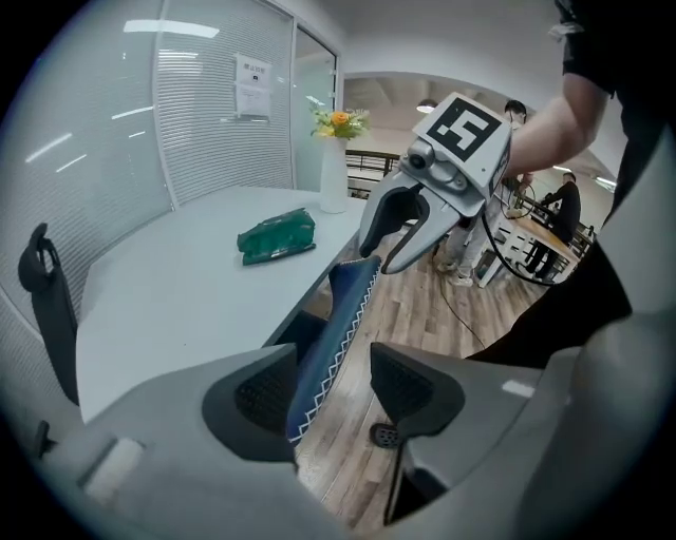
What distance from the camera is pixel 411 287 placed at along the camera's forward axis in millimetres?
1306

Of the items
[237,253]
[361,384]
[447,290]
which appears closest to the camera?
[237,253]

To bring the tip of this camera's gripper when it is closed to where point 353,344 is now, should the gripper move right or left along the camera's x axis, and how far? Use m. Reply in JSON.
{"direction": "right", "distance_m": 0.099}

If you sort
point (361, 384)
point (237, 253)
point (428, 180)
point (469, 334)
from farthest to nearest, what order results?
point (469, 334) → point (361, 384) → point (237, 253) → point (428, 180)

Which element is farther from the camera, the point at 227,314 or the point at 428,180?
the point at 227,314

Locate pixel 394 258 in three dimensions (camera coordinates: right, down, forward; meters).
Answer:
(0.063, -0.009, 0.165)

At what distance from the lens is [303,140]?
4.978 feet

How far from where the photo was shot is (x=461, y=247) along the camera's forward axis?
1341 mm

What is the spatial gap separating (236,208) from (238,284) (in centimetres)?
47.8

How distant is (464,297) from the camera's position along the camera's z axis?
1.202 m

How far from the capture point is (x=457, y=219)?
131 millimetres

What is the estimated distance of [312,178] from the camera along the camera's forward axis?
6.745ft

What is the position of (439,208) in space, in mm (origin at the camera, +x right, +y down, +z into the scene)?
(106, -61, 140)

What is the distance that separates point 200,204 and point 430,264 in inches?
78.15

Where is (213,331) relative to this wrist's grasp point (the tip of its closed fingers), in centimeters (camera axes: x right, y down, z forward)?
(-18.5, 4.1, 7.8)

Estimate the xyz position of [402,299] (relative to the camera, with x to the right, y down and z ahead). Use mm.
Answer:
(537, 256, 1207)

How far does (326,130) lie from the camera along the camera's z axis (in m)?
0.372

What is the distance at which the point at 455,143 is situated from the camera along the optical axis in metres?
0.104

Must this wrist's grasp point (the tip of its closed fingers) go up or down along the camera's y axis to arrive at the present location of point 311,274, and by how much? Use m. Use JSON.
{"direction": "up", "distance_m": 0.039}

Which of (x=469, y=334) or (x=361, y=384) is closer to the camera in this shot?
(x=361, y=384)

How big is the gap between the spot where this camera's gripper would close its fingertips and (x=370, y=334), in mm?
971

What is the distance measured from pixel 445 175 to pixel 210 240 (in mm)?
525

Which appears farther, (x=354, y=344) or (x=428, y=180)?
(x=354, y=344)

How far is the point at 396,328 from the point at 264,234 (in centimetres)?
103.1

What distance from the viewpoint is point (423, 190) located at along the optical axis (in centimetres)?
15.1

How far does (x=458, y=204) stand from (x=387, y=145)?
6037mm

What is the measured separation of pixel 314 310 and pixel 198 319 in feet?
3.101
